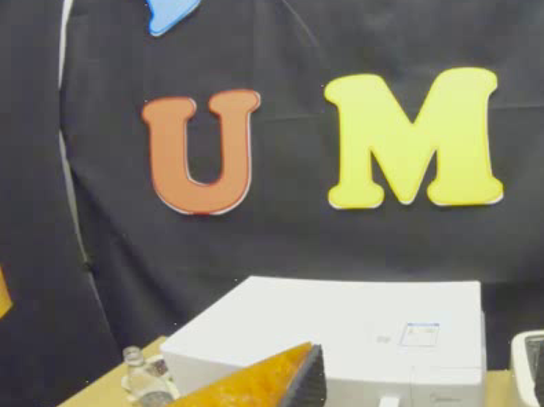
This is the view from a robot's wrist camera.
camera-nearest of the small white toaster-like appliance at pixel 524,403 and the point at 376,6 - the small white toaster-like appliance at pixel 524,403
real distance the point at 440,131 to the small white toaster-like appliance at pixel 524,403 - 0.596 m
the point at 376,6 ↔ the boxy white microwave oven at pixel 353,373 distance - 0.789 m
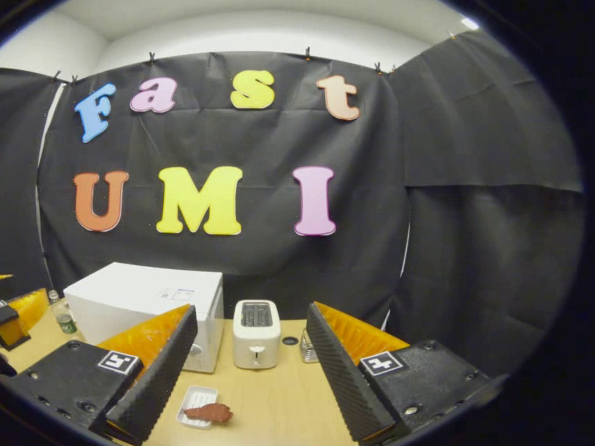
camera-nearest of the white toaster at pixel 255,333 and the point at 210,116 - the white toaster at pixel 255,333
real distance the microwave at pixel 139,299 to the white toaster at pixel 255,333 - 0.302 m
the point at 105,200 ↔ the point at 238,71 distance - 0.924 m
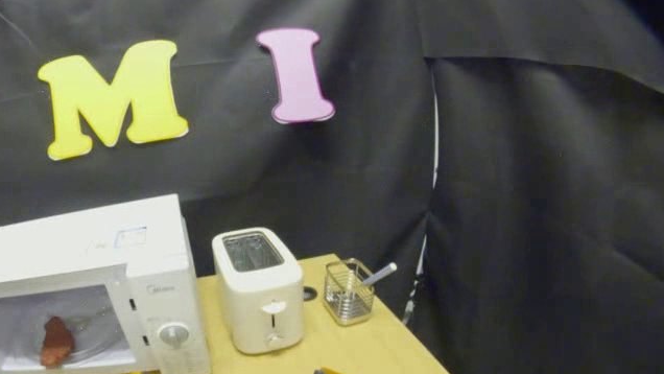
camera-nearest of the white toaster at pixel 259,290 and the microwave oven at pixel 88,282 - the microwave oven
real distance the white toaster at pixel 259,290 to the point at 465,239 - 0.725 m
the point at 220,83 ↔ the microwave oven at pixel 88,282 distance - 0.628 m
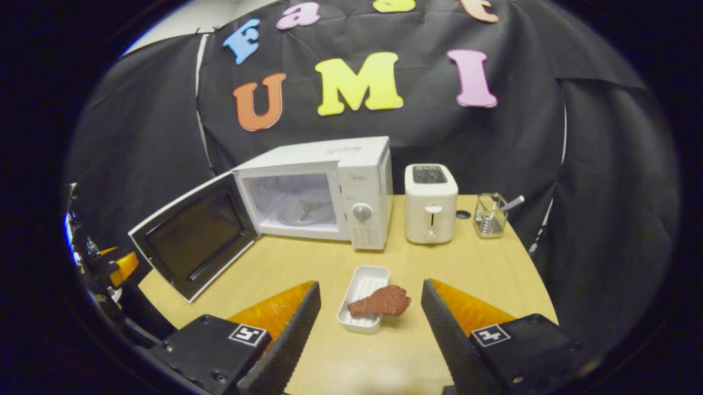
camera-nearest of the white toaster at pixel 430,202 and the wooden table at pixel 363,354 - the wooden table
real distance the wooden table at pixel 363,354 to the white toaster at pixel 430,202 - 0.376 m
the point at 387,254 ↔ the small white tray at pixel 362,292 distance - 0.144 m
